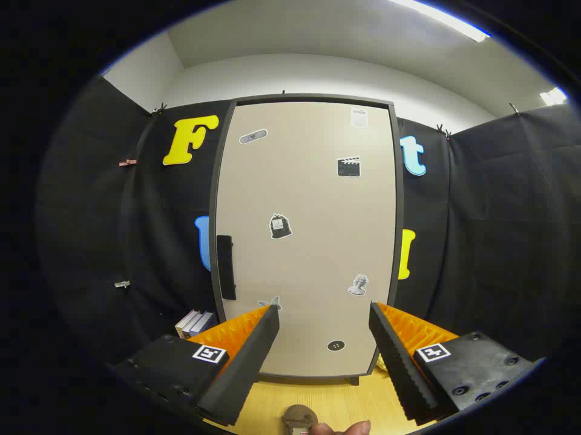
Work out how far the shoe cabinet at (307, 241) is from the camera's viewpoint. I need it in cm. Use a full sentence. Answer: The distance from the camera to the shoe cabinet at (307, 241) is 36cm.
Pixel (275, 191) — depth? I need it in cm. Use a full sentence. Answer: Seen from the camera, pixel (275, 191) lies at a depth of 37cm.
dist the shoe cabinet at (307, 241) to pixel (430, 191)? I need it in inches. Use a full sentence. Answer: The distance from the shoe cabinet at (307, 241) to pixel (430, 191) is 37in.
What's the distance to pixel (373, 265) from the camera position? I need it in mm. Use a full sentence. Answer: Pixel (373, 265) is at a depth of 342mm.
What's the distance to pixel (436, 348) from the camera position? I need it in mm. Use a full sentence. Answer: The distance from the camera to pixel (436, 348) is 51mm.
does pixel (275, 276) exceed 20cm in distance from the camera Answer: yes
